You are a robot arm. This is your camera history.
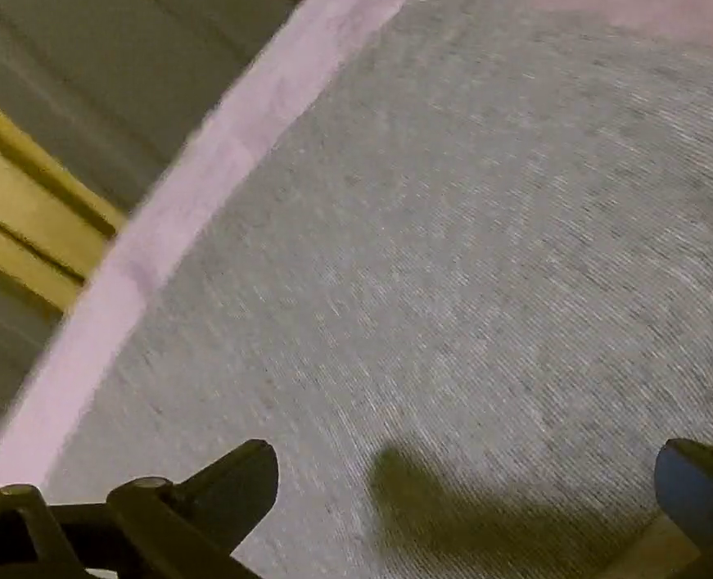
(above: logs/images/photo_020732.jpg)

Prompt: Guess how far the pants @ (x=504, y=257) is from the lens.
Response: ~0.187 m

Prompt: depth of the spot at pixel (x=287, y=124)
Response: ~0.359 m

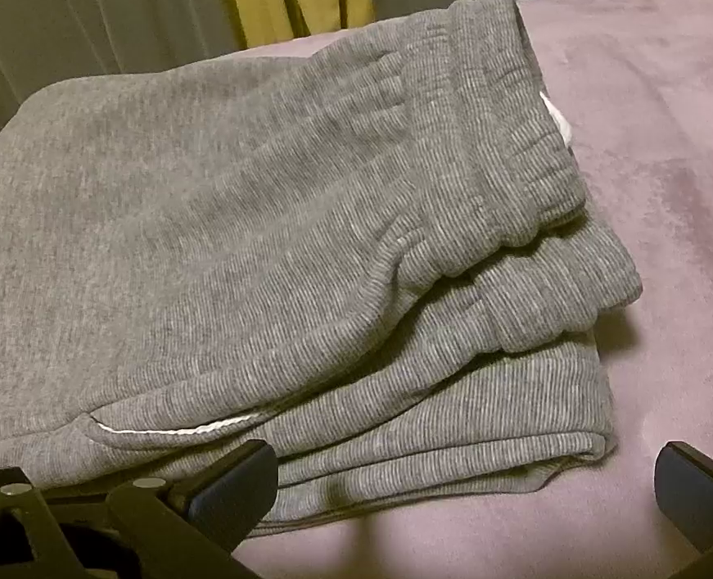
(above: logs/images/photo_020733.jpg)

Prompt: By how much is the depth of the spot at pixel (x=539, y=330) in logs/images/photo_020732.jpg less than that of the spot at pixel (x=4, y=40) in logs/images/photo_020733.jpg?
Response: 0.901 m

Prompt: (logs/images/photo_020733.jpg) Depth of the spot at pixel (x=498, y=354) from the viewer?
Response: ~0.198 m

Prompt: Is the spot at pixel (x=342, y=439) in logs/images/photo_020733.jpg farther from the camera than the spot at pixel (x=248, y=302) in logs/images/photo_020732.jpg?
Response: No

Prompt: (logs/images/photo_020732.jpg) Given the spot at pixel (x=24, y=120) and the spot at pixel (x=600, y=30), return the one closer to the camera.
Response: The spot at pixel (x=600, y=30)

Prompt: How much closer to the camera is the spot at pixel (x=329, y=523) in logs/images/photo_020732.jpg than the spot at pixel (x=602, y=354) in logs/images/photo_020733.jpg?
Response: 0.034 m

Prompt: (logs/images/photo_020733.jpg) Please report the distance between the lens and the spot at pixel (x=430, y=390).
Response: ~0.195 m

